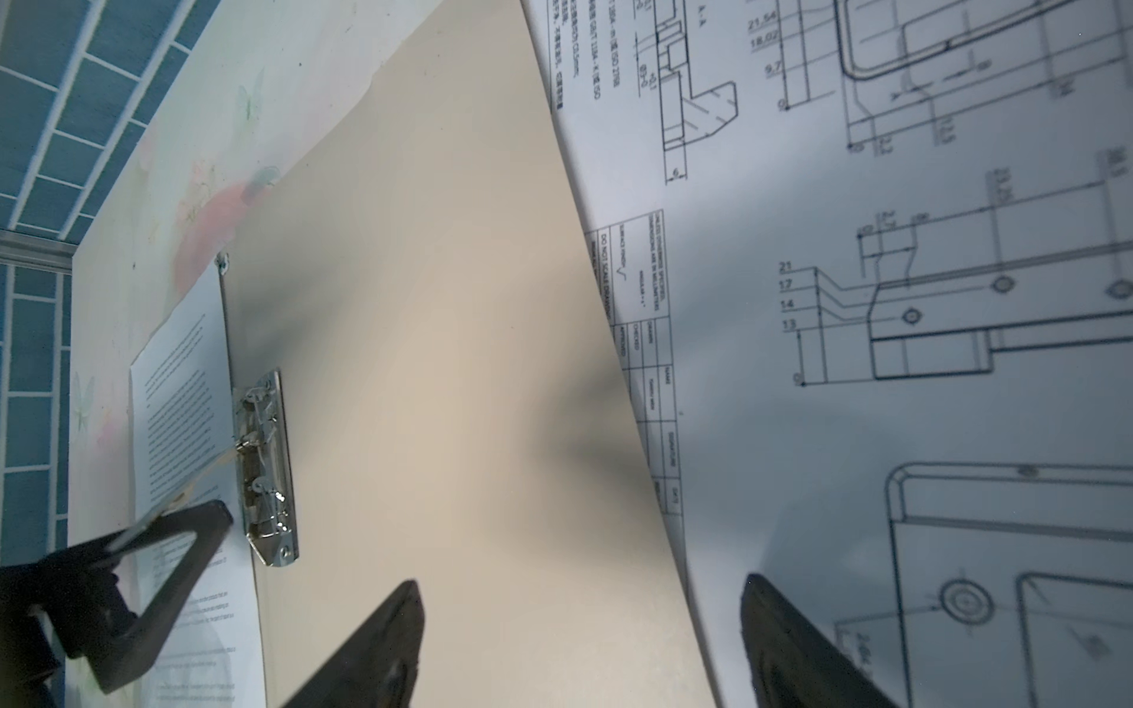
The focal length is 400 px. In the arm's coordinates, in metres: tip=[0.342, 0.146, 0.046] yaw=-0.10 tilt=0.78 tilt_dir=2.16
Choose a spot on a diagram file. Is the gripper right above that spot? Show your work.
Diagram file: at (919, 307)
Going straight down, the gripper lands at: (626, 554)
Error right in the image ≈ 0.073 m
Error up in the image ≈ 0.062 m
Image right, in the arm's axes = (cos(yaw), sin(yaw)) = (cos(-0.10), sin(-0.10)) = (0.995, -0.100)
Image up, in the arm's axes = (-sin(yaw), cos(yaw)) = (0.100, 0.995)
Move = error right × image right + error up × image up = 0.073 × (0.995, -0.100) + 0.062 × (0.100, 0.995) = (0.079, 0.054) m
New position = tip + move = (0.342, 0.146) + (0.079, 0.054) = (0.421, 0.200) m
Distance to move = √(0.079² + 0.054²) = 0.096 m
Lined up (within 0.02 m)? 0.096 ≥ 0.02, so no
